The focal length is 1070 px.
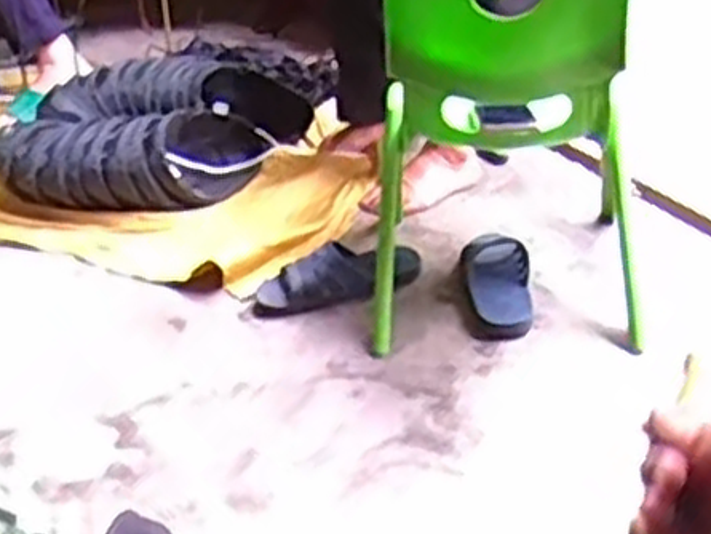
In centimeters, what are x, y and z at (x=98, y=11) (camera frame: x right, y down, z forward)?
(-57.9, -57.6, 245.8)

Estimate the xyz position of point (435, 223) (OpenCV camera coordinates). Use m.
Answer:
(0.132, -0.072, 1.764)

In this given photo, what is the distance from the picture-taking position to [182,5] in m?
2.517

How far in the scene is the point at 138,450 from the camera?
1.325m

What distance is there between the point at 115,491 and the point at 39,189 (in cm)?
77.3

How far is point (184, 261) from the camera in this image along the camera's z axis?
173.8 centimetres

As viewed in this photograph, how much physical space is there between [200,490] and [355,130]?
0.947 m

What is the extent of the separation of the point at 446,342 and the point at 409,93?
34.6cm

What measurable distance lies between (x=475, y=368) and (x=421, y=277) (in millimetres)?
226

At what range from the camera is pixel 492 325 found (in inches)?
57.44

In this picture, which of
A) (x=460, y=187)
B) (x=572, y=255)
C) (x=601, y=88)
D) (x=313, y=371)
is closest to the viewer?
(x=601, y=88)

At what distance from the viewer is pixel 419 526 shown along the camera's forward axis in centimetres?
120.7

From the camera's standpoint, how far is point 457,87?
1.335 metres

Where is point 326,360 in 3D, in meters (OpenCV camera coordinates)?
(-0.038, 0.126, 1.464)

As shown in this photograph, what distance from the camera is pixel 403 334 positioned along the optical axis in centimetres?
149.2

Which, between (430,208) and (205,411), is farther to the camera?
(430,208)

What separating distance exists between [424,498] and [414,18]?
0.562m

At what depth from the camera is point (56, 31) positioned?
225.3 centimetres

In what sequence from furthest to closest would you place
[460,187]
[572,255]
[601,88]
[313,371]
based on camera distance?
[460,187], [572,255], [313,371], [601,88]

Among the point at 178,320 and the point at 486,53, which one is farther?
the point at 178,320

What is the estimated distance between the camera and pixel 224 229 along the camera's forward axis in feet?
5.852

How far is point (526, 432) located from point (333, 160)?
0.788m

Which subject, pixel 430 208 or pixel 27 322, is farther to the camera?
pixel 430 208
